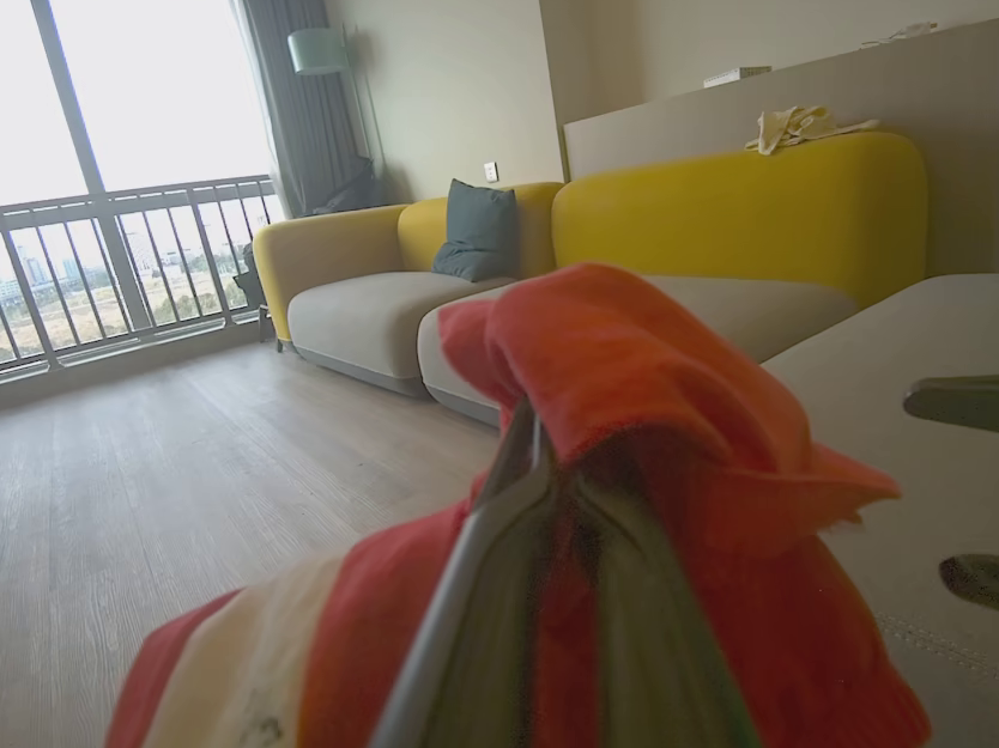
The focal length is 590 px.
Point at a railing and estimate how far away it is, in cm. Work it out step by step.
Pixel: (17, 285)
Edge pixels: (58, 200), (81, 353)
Apparent size = √((81 - 58)² + (353 - 200)²) = 155 px
Real size ≈ 80.1 cm
Depth = focal length × real size / apparent size = 590 × 80.1 / 155 = 304.9 cm
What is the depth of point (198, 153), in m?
3.370
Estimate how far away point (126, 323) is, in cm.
316.6
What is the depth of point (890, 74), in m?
1.419
